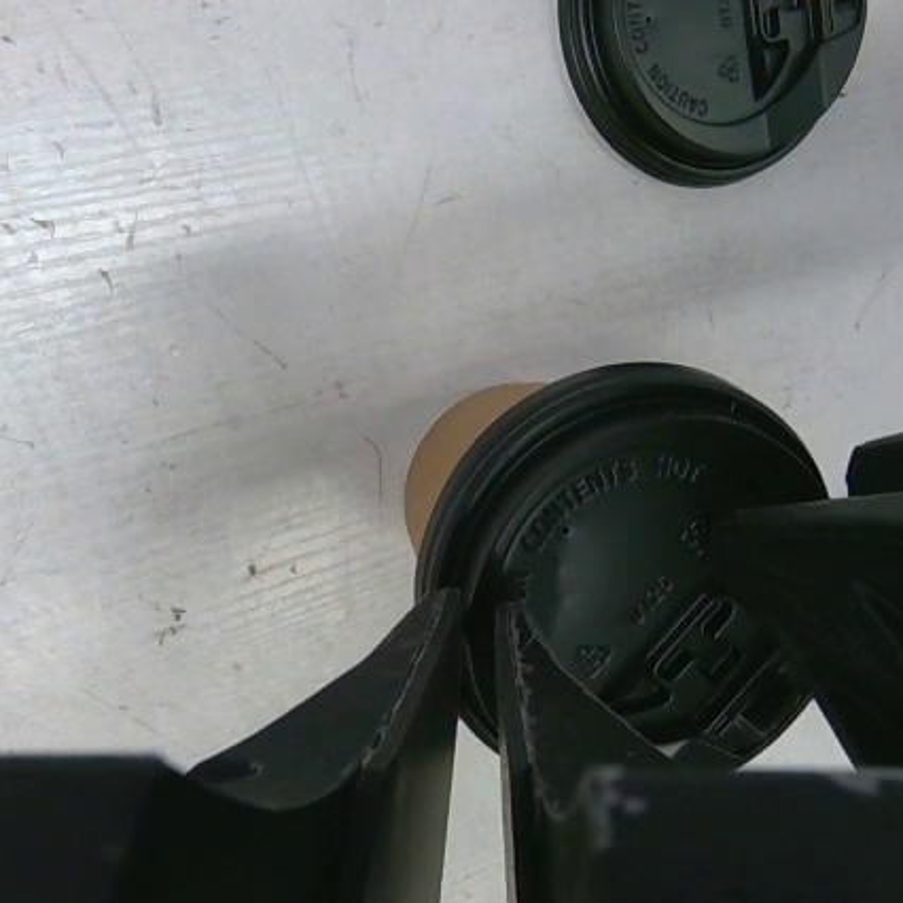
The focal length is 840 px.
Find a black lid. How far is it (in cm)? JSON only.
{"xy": [704, 90], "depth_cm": 22.7}
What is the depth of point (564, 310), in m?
0.247
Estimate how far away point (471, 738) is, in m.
0.275
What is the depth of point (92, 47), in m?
0.192
